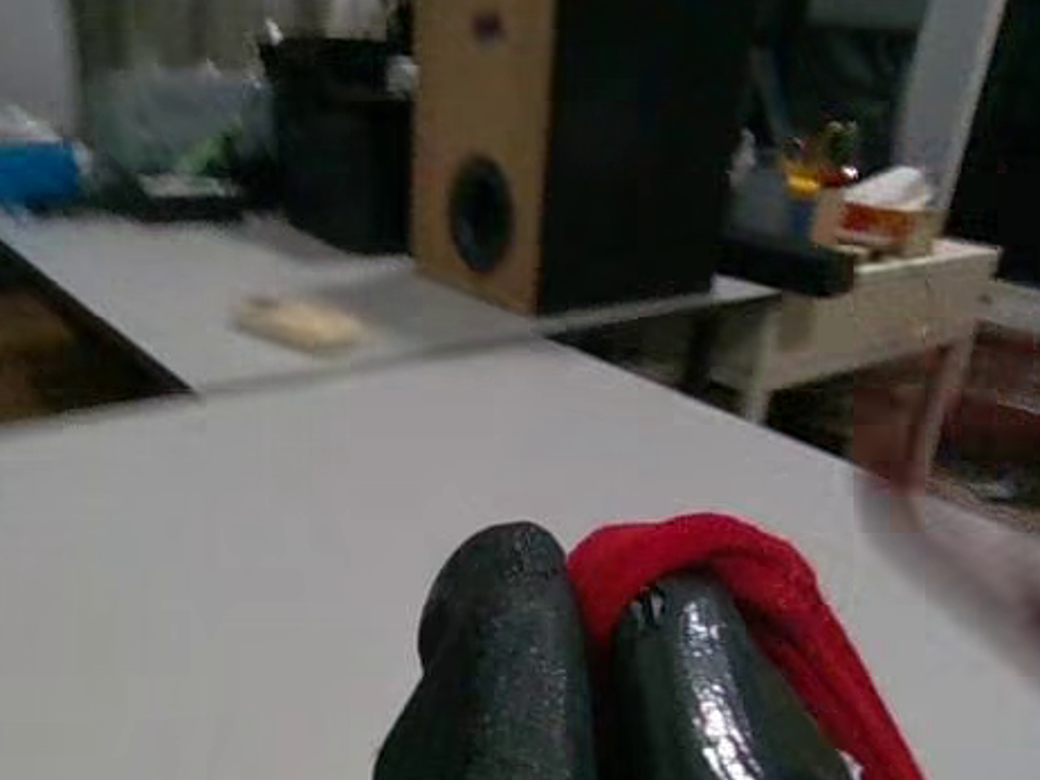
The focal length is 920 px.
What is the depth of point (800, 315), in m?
1.113
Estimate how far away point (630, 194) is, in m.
0.878
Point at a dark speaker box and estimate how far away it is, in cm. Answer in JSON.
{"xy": [551, 115], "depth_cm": 79.9}
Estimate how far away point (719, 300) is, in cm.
99.7
